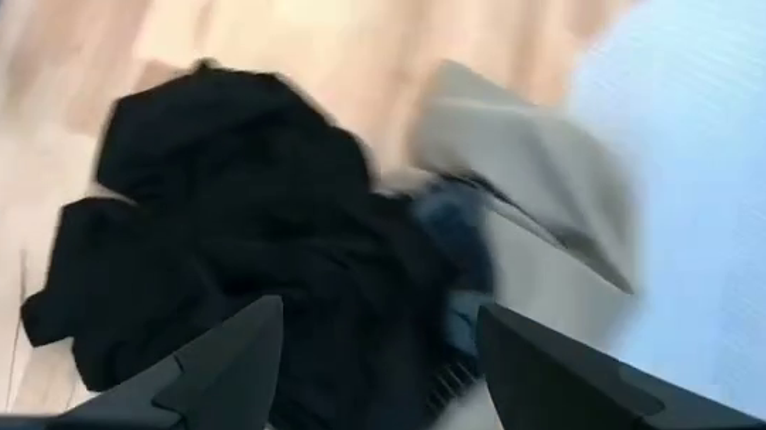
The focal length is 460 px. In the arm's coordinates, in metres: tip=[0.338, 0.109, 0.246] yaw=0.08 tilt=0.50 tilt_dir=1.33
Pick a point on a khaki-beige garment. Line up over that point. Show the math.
Khaki-beige garment: pixel (527, 178)
Going straight down, the gripper lands at: (300, 317)
Offset right in the picture ≈ 0.158 m
Offset up in the picture ≈ 0.098 m
Picture right, in the arm's axes = (cos(yaw), sin(yaw)) = (cos(0.08), sin(0.08)) = (0.997, 0.080)
Picture up, in the arm's axes = (-sin(yaw), cos(yaw)) = (-0.080, 0.997)
Move = offset right × picture right + offset up × picture up = 0.158 × (0.997, 0.080) + 0.098 × (-0.080, 0.997) = (0.150, 0.110) m
Goal = tip + move = (0.338, 0.109) + (0.150, 0.110) = (0.488, 0.219) m
Distance to move = √(0.150² + 0.110²) = 0.186 m
Lined up already (within 0.02 m)? 0.186 ≥ 0.02, so no
